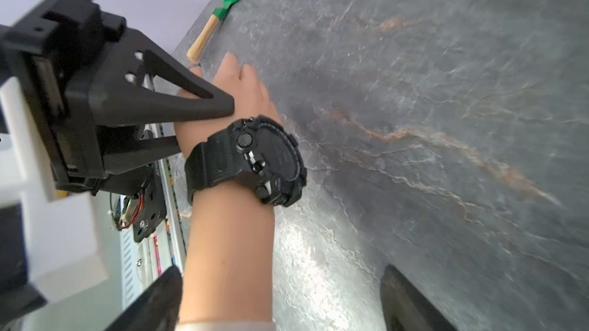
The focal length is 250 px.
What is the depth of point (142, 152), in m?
0.16
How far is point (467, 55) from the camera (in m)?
0.20
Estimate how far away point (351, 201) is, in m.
0.21
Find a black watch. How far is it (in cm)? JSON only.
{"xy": [250, 153], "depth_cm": 14.5}
